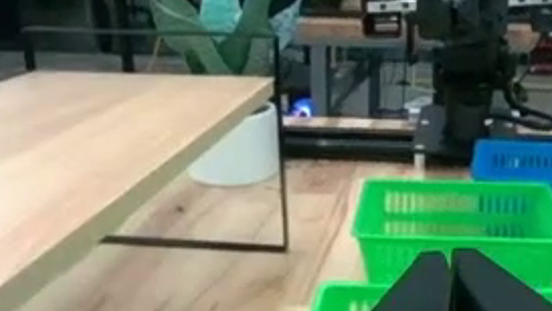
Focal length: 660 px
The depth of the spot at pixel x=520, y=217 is 50.9 centimetres.
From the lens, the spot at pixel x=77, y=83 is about 49.0 centimetres away.
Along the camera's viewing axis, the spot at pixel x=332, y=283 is 36.7 centimetres out.
